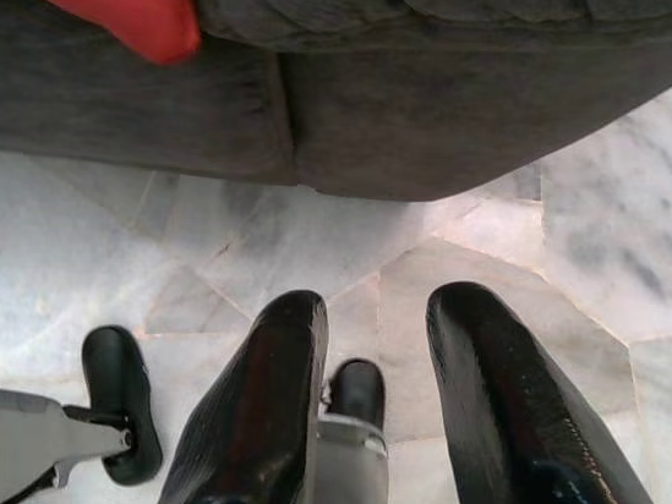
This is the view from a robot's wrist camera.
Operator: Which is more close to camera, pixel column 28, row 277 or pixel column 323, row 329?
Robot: pixel column 323, row 329
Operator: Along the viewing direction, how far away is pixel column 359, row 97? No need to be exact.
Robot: 272 millimetres
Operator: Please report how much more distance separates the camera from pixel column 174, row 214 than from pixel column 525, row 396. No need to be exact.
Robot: 587 millimetres
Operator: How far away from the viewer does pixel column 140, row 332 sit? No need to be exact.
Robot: 636 millimetres
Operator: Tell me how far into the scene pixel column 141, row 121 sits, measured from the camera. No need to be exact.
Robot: 305 millimetres
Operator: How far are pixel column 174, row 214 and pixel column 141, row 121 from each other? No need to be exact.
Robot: 358 millimetres
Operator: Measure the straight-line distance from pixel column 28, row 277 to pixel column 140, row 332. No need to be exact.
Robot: 163 millimetres
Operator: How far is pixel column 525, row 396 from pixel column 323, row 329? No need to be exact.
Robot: 42 millimetres
